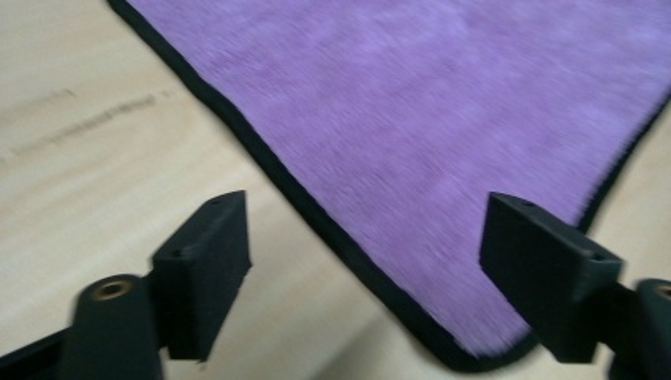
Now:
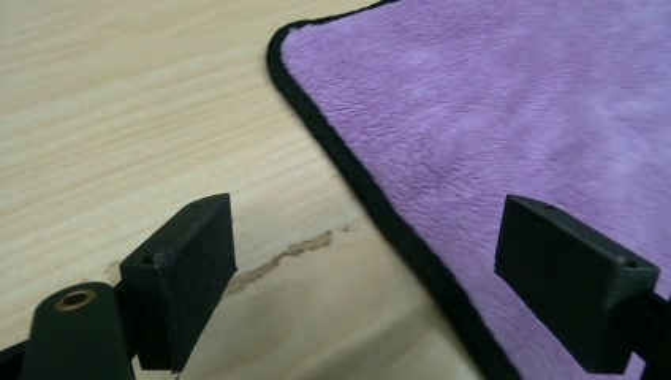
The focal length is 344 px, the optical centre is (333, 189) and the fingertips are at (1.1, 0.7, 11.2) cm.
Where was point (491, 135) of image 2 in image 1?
[280, 33]
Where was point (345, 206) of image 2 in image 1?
[163, 78]
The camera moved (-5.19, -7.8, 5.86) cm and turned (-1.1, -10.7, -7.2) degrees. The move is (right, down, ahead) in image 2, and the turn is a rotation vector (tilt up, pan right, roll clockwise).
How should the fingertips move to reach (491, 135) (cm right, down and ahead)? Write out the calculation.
Match in image 1: (280, 33)
Lens distortion: small
Corrected for the turn = (280, 33) rotated by (1.1, 10.7, 7.2) degrees = (365, 25)
Disparity in x = 365 - 491 = -126 px
Pixels from centre = 365 - 333 = 32 px
Depth = (focal length * move right - pixels from centre * move ahead) / disparity = (344 * (-5.19) - 32 * 5.86) / (-126) = (-1785.36 - 187.52) / (-126) = -1972.88 / (-126) = 15.7 cm
Right of the camera = (x - centre x) * depth / focal length = (491 - 333) * 15.7 / 344 = 7.2 cm
Down from the camera = (y - centre y) * depth / focal length = (135 - 189) * 15.7 / 344 = -2.5 cm
From the fingertips = (right, down, depth) - fingertips = (7.2, -2.5, 15.7) - (1.1, 0.7, 11.2) = (6.1, -3.2, 4.5) cm
Between the fingers? no
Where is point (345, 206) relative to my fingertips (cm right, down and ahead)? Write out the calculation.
Match in image 1: (163, 78)
Lens distortion: small
Corrected for the turn = (163, 78) rotated by (1.1, 10.7, 7.2) degrees = (250, 63)
Disparity in y = 63 - 206 = -143 px
Pixels from centre = 63 - 189 = -126 px
Depth = (focal length * move down - pixels from centre * move ahead) / disparity = (344 * (-7.8) - (-126) * 5.86) / (-143) = (-2683.2 - (-738.36)) / (-143) = -1944.84 / (-143) = 13.6 cm
Right of the camera = (x - centre x) * depth / focal length = (345 - 333) * 13.6 / 344 = 0.5 cm
Down from the camera = (y - centre y) * depth / focal length = (206 - 189) * 13.6 / 344 = 0.7 cm
From the fingertips = (right, down, depth) - fingertips = (0.5, 0.7, 13.6) - (1.1, 0.7, 11.2) = (-0.6, 0.0, 2.4) cm
Between the fingers? no
